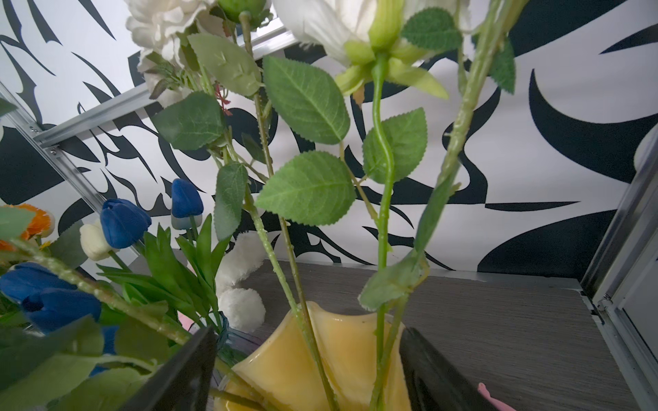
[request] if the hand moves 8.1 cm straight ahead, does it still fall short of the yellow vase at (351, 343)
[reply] no
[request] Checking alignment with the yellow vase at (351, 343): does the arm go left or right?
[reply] right
